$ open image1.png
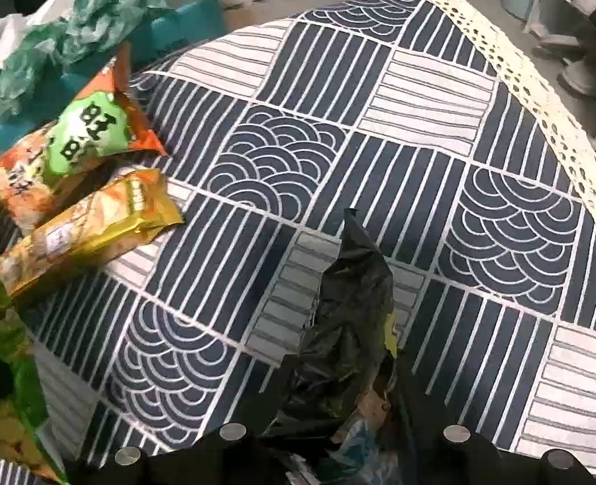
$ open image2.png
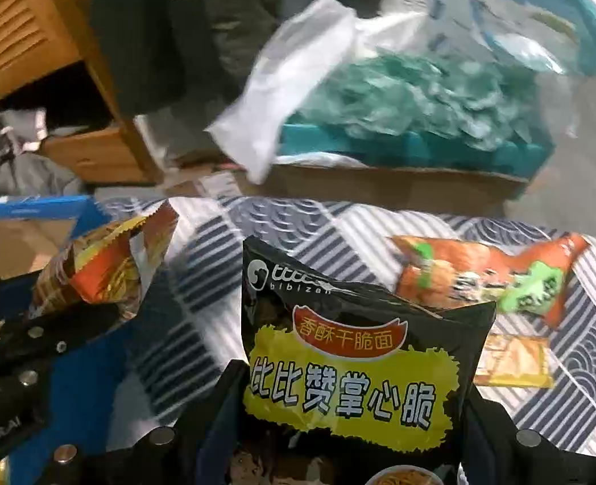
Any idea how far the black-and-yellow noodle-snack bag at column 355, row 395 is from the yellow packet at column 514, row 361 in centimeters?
19.4 cm.
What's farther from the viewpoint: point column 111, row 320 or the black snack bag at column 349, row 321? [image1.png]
Point column 111, row 320.
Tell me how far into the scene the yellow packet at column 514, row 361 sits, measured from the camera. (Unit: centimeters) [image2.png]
20.9 cm.
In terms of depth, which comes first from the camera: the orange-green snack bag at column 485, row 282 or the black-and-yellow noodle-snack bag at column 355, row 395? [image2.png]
The black-and-yellow noodle-snack bag.
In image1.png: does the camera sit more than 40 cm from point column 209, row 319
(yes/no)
No.
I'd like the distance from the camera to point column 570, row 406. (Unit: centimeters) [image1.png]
12.1 cm.
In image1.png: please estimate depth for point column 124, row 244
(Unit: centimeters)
19.7 cm.
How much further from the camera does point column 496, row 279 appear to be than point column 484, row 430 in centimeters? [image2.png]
14.0 cm.
